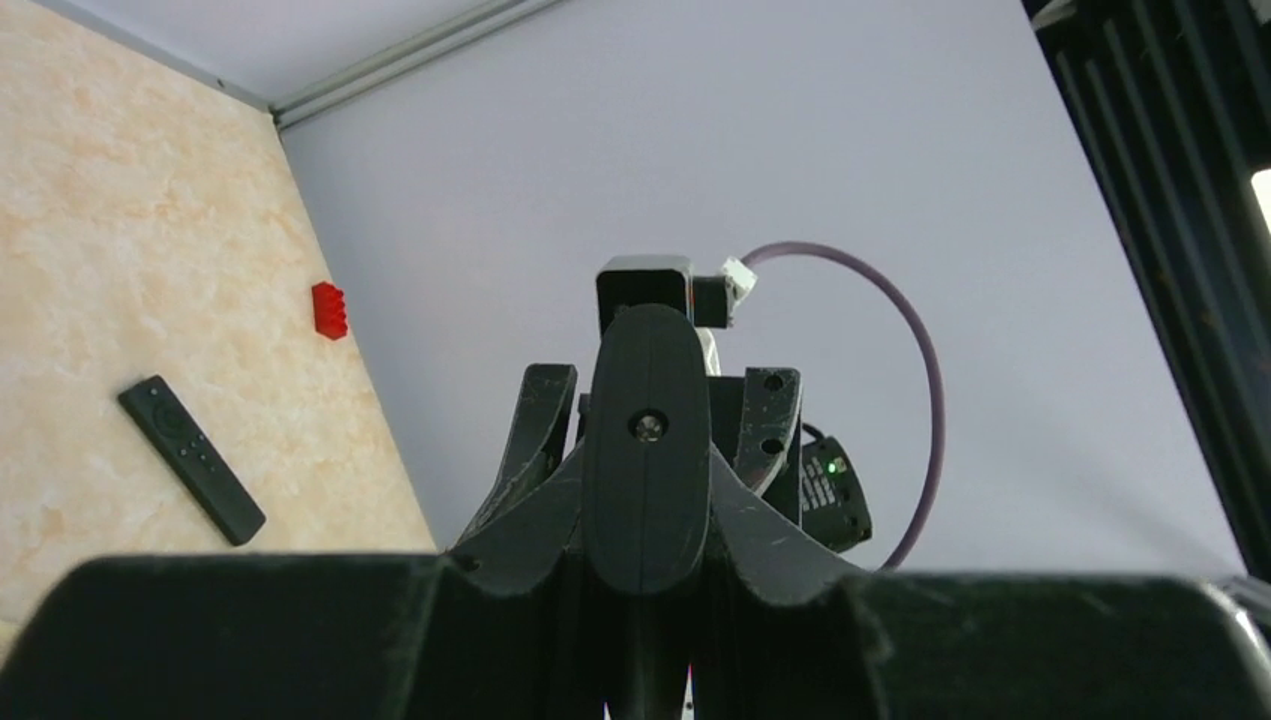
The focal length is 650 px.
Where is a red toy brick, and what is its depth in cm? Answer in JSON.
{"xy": [328, 296], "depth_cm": 77.4}
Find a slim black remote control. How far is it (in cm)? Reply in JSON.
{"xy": [152, 404], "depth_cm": 49.4}
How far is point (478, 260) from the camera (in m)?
0.877
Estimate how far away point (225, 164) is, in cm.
70.5
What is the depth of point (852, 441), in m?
0.835
